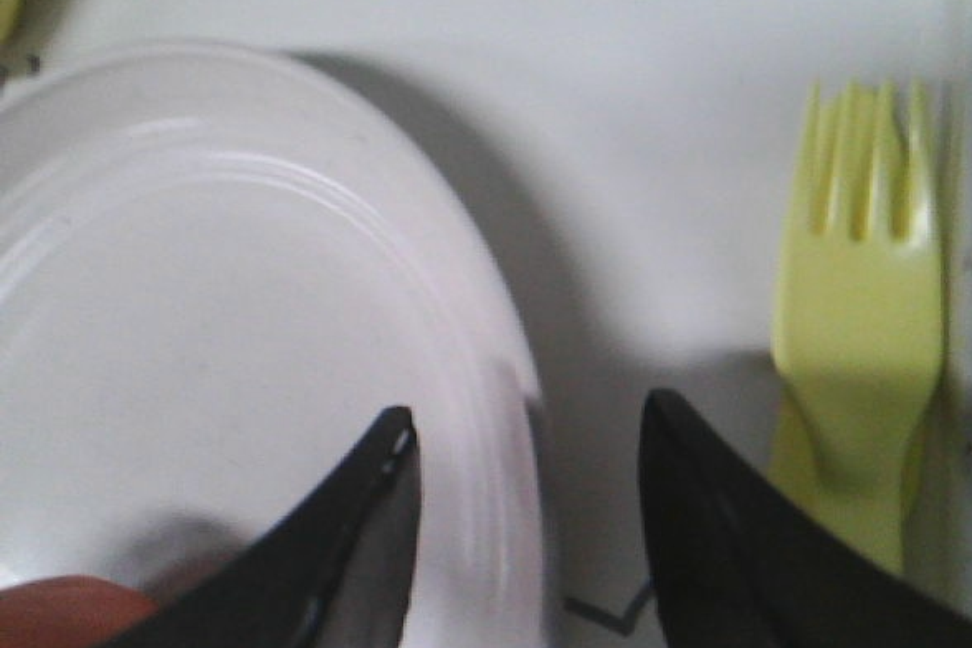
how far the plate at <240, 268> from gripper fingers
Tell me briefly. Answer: Looks like 96 mm.
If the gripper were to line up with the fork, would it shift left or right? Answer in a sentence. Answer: I'd say right.
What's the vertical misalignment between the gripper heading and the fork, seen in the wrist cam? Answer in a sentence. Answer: Moving 13 mm up aligns it.
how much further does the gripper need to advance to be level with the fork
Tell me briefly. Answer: 15 mm or so.
